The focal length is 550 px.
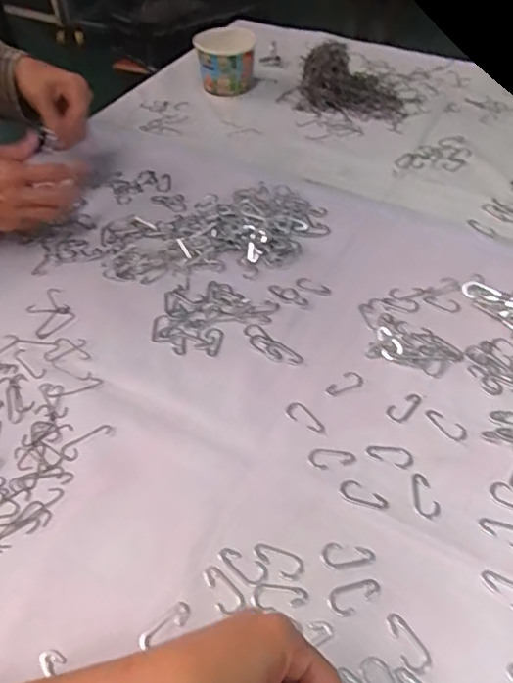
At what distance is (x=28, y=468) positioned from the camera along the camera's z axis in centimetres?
43.9

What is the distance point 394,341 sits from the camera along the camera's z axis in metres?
0.519

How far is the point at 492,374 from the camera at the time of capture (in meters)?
0.496

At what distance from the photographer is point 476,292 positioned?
559 millimetres

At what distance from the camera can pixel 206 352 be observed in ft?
1.696

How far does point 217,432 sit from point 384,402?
14.6 centimetres

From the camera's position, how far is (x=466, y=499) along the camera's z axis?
1.373 feet

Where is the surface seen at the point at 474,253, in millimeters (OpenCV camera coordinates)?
(240, -97, 604)

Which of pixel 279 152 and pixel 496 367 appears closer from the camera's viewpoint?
pixel 496 367

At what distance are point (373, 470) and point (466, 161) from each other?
1.593 feet

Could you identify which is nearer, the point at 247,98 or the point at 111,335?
the point at 111,335

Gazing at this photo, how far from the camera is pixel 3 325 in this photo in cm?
53.3

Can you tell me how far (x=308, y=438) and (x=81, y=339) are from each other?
238 mm

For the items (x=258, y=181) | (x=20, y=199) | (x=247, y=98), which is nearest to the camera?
(x=20, y=199)

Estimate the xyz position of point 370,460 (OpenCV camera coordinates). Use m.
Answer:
(0.092, 0.096, 0.442)

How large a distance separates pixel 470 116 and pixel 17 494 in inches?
30.23

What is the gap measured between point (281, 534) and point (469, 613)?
0.135 meters

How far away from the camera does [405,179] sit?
2.308 feet

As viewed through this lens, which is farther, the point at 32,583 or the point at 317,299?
the point at 317,299

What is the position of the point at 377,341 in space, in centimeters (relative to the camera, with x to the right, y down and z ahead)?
(11.5, 0.0, 52.1)

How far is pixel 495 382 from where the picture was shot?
490 mm

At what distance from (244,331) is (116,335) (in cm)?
12.4

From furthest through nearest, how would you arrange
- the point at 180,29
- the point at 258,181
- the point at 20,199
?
1. the point at 180,29
2. the point at 258,181
3. the point at 20,199
